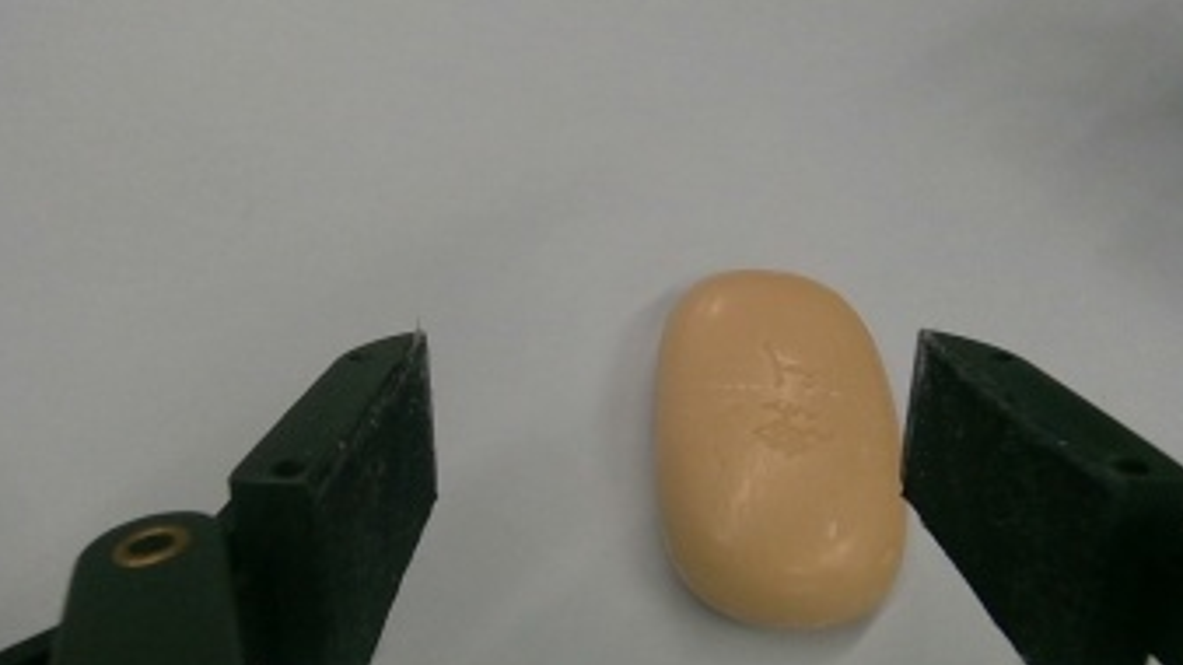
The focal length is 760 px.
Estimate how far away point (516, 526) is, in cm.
17.7
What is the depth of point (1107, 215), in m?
0.25
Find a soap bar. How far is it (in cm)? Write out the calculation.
Location: (775, 418)
Endpoints: (767, 272), (789, 629)
Size in pixels = sqrt((789 - 767)^2 + (629 - 272)^2) = 358 px
True size ≈ 8.6 cm
Depth = focal length * true size / size in pixels = 760 * 8.6 / 358 = 18.3 cm
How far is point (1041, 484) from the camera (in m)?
0.07
